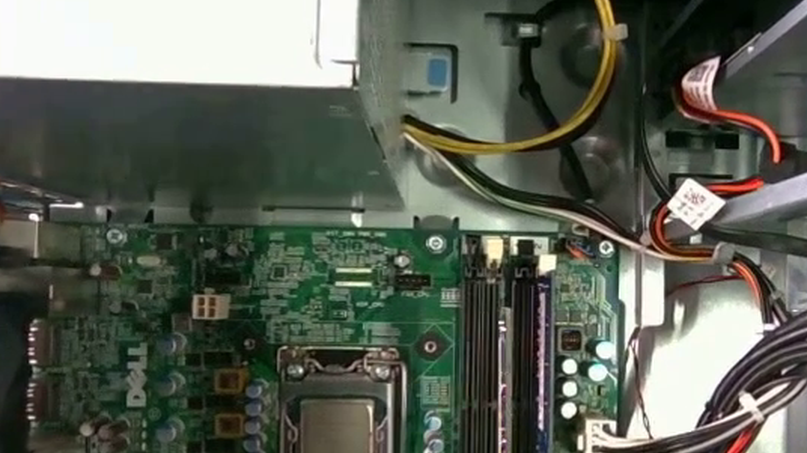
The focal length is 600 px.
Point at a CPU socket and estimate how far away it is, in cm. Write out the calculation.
Location: (342, 393)
Edge pixels: (280, 433), (402, 433)
Apparent span = 402 − 280 = 122 px
Actual span ≈ 5.0 cm
Distance from the camera = focal length × actual span / apparent span = 600 × 5.0 / 122 = 24.6 cm
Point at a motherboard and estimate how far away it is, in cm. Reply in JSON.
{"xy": [298, 407], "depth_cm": 24.4}
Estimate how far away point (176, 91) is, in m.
0.114
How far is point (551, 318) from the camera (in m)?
0.241
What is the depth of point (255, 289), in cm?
25.0
